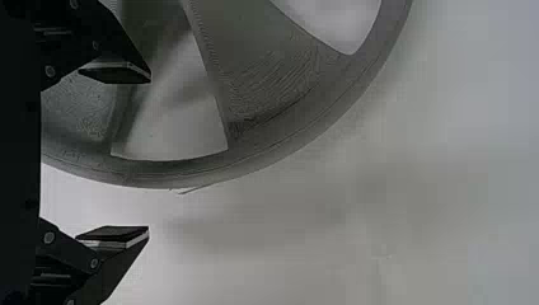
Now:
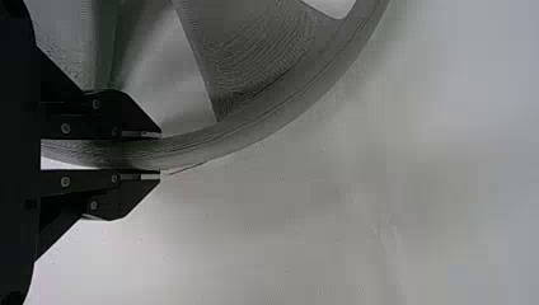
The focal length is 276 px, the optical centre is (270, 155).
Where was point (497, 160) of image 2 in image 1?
[493, 192]
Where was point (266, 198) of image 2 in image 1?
[270, 221]
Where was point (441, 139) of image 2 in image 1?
[440, 169]
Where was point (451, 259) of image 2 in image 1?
[447, 286]
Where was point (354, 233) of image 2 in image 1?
[353, 257]
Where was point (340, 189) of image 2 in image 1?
[341, 215]
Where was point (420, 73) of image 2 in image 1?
[421, 105]
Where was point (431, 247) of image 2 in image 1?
[428, 273]
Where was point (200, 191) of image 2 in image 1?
[207, 212]
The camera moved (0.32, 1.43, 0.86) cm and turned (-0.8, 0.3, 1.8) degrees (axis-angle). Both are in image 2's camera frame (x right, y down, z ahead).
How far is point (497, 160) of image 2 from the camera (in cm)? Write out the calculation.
Match in image 1: (493, 192)
Lens distortion: small
Without the rotation = (493, 192) rotated by (0.8, -0.3, -1.8) degrees = (491, 181)
Parallax in y = 181 - 160 = 21 px
Pixels from centre = 181 - 155 = 26 px
Depth = (focal length * move down - pixels from centre * move ahead) / parallax = (276 * 1.43 - 26 * 0.86) / 21 = (394.68 - 22.36) / 21 = 372.32 / 21 = 17.7 cm
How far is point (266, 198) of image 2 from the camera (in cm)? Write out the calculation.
Match in image 1: (270, 221)
Lens distortion: small
Without the rotation = (270, 221) rotated by (0.8, -0.3, -1.8) degrees = (271, 217)
Parallax in y = 217 - 198 = 19 px
Pixels from centre = 217 - 155 = 62 px
Depth = (focal length * move down - pixels from centre * move ahead) / parallax = (276 * 1.43 - 62 * 0.86) / 19 = (394.68 - 53.32) / 19 = 341.36 / 19 = 18.0 cm
